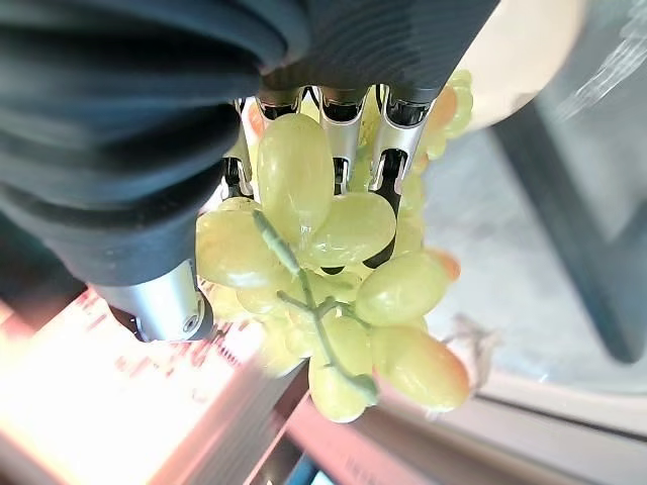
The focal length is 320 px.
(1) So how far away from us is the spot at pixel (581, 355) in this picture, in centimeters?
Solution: Approximately 58.4 cm.
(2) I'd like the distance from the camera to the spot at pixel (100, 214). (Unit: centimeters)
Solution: Approximately 5.1 cm.
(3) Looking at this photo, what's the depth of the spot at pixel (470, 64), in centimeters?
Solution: Approximately 34.0 cm.
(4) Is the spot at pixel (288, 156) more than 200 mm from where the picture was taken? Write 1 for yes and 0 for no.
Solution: 0
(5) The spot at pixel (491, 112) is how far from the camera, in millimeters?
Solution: Approximately 356 mm.
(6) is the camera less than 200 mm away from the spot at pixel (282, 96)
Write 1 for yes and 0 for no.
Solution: 1
